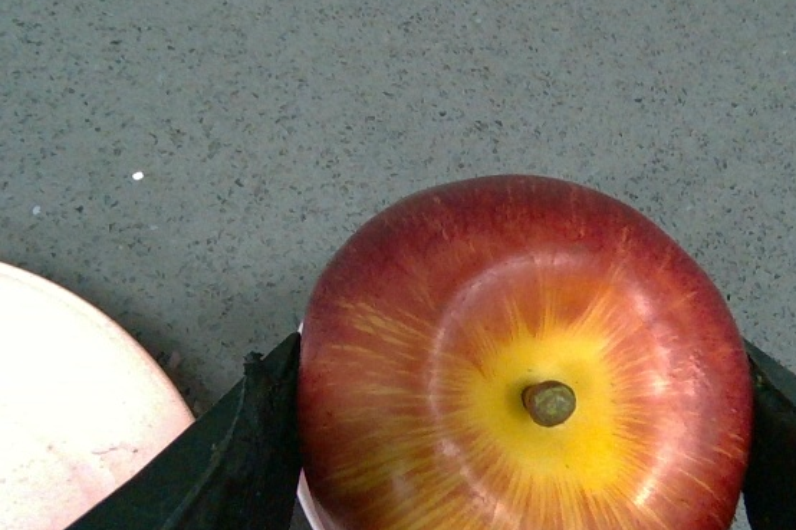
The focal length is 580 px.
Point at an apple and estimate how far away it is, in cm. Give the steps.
Location: (525, 378)
Endpoints: (299, 382), (750, 382)
Span in pixels = 750 − 299 = 451 px
Physical span ≈ 6.5 cm
Distance = focal length × physical span ÷ span in pixels = 580 × 6.5 ÷ 451 = 8.4 cm
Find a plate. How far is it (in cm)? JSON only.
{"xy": [91, 407], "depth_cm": 15.8}
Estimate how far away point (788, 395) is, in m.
0.082
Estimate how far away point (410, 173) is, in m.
0.229
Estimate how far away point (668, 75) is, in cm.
27.4
